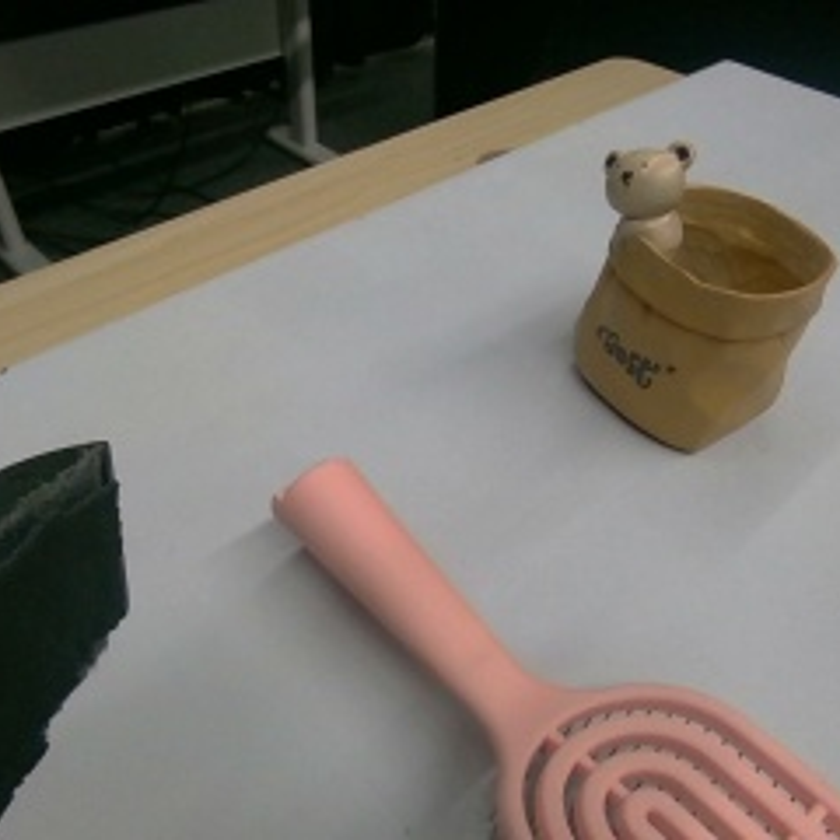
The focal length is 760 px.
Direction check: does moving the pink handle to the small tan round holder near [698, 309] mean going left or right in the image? right
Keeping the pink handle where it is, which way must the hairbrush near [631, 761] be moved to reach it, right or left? left
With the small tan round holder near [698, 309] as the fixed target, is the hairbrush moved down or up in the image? up
